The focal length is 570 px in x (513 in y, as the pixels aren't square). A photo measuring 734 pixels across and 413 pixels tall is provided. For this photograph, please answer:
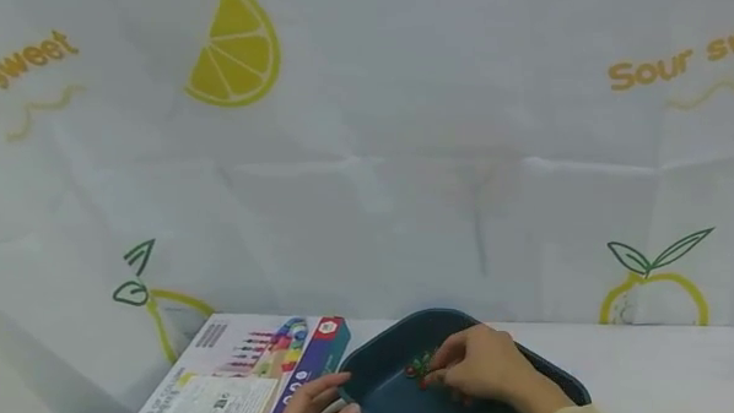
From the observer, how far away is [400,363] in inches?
25.20

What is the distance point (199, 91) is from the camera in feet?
1.943

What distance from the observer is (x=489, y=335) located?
54.0 centimetres

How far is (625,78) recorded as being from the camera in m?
0.454

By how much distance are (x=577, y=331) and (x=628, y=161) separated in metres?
0.270

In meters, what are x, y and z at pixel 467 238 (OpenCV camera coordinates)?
(0.107, 0.037, 0.622)

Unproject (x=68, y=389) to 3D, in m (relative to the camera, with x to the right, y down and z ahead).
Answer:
(-0.269, 0.192, 0.597)

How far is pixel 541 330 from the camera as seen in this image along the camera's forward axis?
2.186ft

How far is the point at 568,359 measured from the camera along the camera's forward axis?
619 mm

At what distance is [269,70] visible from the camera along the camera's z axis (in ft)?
1.842

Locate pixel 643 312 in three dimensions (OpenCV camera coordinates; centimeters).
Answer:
(31.6, 13.2, 60.5)

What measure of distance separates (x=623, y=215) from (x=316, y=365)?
0.373 metres

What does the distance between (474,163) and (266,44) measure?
20.6cm

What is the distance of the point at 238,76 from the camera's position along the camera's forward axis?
1.861 ft

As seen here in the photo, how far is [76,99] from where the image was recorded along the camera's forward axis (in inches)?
24.91
